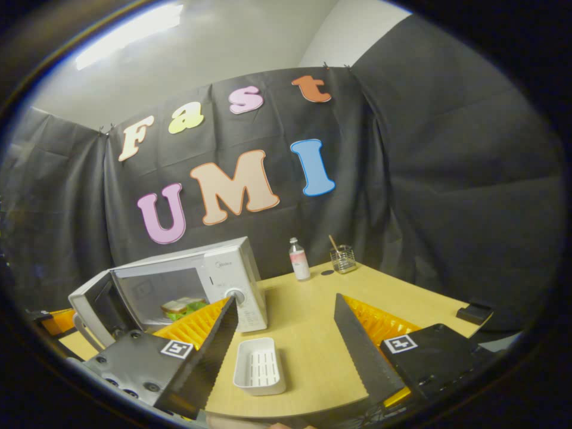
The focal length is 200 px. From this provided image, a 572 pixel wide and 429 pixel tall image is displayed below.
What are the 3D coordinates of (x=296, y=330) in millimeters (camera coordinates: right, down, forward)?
(25, 302, 369)

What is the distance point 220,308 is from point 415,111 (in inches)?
37.88

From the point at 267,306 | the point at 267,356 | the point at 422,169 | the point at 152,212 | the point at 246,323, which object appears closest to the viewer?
the point at 267,356

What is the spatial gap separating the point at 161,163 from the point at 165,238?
432 millimetres

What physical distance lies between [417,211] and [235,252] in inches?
31.23

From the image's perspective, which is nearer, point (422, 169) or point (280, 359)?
point (280, 359)

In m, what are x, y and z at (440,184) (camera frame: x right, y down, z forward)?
(0.624, -0.142, 0.583)

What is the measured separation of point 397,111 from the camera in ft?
2.200

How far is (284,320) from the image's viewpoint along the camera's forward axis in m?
0.426

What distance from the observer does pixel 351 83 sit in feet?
2.782

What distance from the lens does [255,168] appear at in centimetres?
82.7

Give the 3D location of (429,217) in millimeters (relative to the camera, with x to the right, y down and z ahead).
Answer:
(626, 12, 668)

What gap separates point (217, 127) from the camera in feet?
2.742

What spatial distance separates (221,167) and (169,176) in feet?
0.918

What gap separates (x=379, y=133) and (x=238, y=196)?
795 mm

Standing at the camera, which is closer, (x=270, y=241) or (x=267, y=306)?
(x=267, y=306)

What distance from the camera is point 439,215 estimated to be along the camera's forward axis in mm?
615

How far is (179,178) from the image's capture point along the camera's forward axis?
2.659 ft

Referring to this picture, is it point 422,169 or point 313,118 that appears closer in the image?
point 422,169

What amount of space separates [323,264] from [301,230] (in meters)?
0.205

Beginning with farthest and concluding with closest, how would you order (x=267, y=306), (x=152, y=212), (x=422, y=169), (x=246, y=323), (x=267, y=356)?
(x=152, y=212) → (x=422, y=169) → (x=267, y=306) → (x=246, y=323) → (x=267, y=356)

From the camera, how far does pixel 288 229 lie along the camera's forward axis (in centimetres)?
83.7

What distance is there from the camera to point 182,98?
0.841 meters
